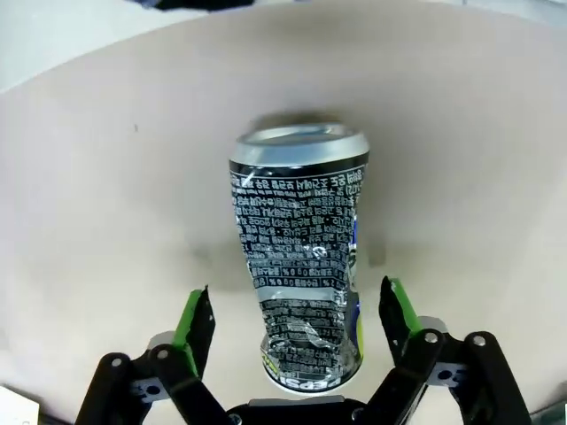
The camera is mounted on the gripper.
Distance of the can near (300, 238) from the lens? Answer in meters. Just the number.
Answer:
0.107
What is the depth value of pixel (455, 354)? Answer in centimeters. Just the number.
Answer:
9.0
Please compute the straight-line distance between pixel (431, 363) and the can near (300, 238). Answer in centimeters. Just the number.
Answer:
5.8
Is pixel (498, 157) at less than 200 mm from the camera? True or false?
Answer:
True.
